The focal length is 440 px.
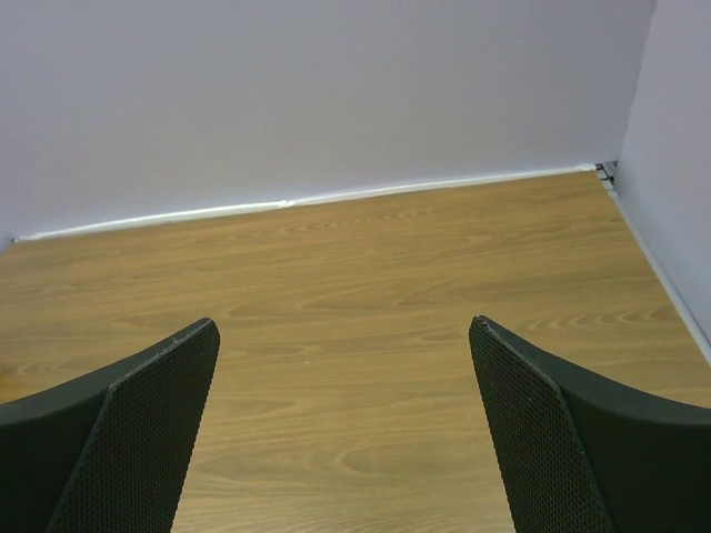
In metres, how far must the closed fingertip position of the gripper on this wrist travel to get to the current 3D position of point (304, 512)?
0.330

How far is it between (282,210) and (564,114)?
476mm

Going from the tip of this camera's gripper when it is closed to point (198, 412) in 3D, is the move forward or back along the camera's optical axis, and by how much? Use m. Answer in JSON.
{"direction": "back", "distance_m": 0.018}

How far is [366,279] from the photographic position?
603 millimetres

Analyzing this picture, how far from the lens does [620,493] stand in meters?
0.065

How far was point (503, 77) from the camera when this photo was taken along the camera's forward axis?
615 millimetres

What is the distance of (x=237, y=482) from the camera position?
0.434 meters

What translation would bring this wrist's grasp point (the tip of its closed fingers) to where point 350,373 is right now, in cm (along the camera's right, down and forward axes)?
(-0.3, 10.1, 35.2)

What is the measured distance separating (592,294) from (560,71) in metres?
0.321

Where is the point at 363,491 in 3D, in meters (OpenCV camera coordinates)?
(0.005, 0.209, 0.406)

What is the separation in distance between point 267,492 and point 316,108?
1.725 ft

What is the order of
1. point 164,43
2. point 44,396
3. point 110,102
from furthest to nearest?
point 110,102 → point 164,43 → point 44,396

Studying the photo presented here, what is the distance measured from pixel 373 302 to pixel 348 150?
0.281 metres

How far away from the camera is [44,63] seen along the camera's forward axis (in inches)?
25.33

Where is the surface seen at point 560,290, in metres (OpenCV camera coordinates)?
(0.245, 0.026, 0.527)

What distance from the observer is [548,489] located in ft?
0.293

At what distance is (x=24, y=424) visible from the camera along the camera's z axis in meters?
0.065

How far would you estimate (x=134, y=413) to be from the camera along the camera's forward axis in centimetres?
9.4

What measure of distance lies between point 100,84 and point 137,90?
56 millimetres

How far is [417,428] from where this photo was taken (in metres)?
0.439

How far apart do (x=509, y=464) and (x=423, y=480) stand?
32.6 cm

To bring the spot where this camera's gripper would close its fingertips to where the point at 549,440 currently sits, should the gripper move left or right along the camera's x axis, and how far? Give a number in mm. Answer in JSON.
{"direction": "right", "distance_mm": 45}

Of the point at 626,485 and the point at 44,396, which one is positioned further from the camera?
the point at 44,396

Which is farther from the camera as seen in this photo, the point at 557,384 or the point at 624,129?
the point at 624,129

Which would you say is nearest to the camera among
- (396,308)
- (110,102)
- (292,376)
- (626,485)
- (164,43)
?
(626,485)

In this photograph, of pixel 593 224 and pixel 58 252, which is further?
pixel 58 252

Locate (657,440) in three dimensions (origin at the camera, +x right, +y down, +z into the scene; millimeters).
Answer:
(39, 22, 56)
